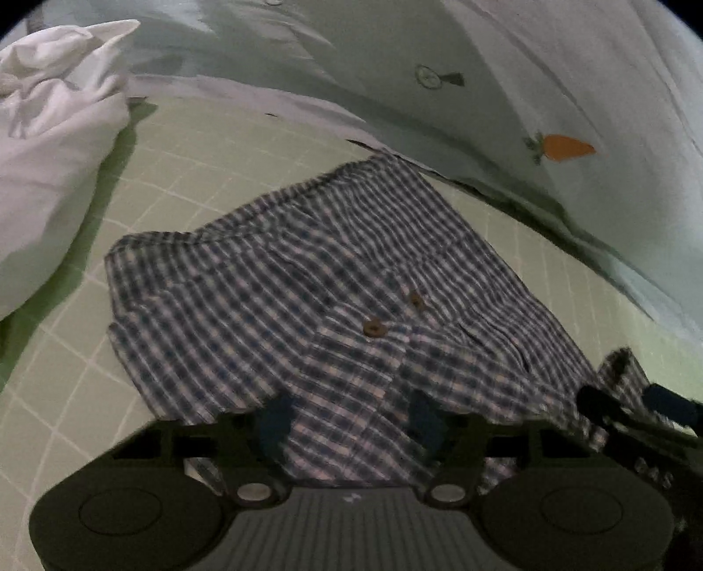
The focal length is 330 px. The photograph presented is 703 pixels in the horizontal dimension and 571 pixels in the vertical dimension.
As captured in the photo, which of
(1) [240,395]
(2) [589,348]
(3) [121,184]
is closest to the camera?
(1) [240,395]

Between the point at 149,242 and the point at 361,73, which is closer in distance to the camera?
the point at 149,242

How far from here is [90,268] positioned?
168mm

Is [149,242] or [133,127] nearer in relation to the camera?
[149,242]

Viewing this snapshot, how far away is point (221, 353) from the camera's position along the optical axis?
169 millimetres

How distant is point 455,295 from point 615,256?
24.9cm

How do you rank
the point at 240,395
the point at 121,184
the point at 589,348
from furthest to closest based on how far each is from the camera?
the point at 589,348 → the point at 121,184 → the point at 240,395

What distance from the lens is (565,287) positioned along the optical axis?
0.29 m

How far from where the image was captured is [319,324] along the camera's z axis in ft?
0.64

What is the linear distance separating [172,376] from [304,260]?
0.11 meters

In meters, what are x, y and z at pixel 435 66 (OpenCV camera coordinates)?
(0.065, -0.219, 0.214)

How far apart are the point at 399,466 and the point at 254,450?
105 millimetres

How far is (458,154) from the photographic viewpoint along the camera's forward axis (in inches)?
11.25

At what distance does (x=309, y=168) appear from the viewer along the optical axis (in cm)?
27.0

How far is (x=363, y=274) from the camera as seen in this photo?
221 mm

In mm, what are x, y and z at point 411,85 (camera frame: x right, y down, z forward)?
(48, -214, 240)

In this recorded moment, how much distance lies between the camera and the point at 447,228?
10.90 inches

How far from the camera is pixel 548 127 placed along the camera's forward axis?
221 millimetres

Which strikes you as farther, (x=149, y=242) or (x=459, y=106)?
(x=459, y=106)

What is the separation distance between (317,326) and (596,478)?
0.16 metres

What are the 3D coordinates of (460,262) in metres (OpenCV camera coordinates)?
(0.082, -0.051, 0.258)

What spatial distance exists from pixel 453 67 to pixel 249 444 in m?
0.30

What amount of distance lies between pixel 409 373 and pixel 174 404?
129 mm
